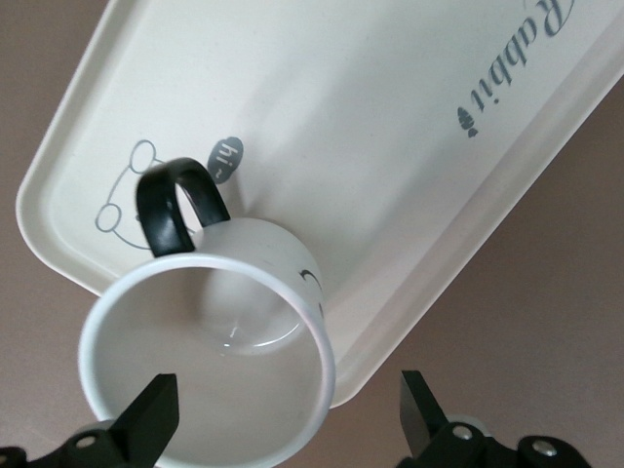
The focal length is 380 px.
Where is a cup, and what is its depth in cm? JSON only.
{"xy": [221, 312], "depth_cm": 22.4}
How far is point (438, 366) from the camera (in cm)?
23.5
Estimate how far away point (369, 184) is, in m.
0.207
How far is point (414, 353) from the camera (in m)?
0.233
